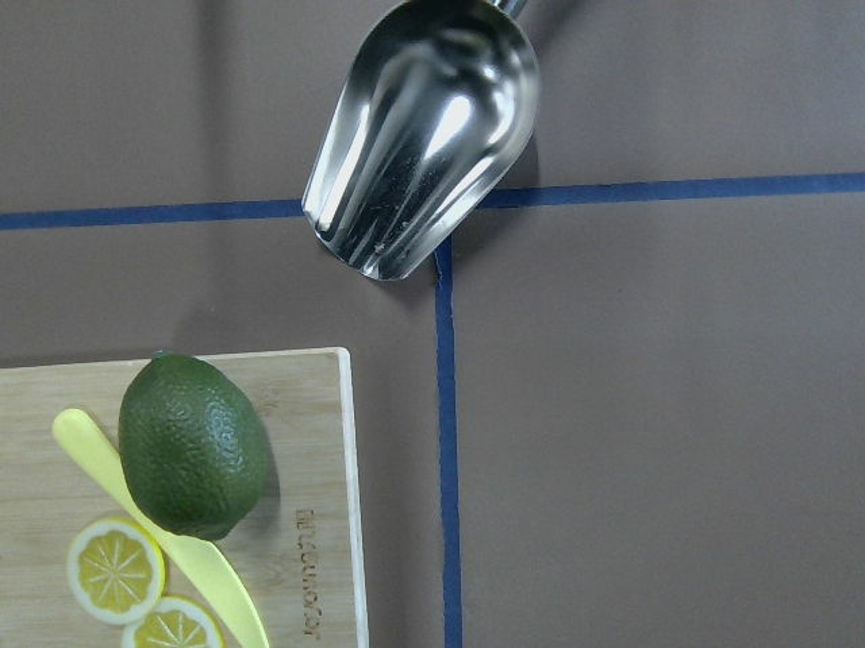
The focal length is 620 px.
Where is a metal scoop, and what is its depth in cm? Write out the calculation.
Location: (434, 118)
Edge pixels: (339, 97), (511, 163)
Size in pixels = sqrt((511 - 339)^2 + (163 - 97)^2) = 184 px
True size ≈ 9.5 cm
Depth = focal length * true size / size in pixels = 620 * 9.5 / 184 = 32.0 cm
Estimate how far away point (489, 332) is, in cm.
34.7
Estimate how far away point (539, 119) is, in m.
0.34
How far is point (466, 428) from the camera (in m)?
0.35
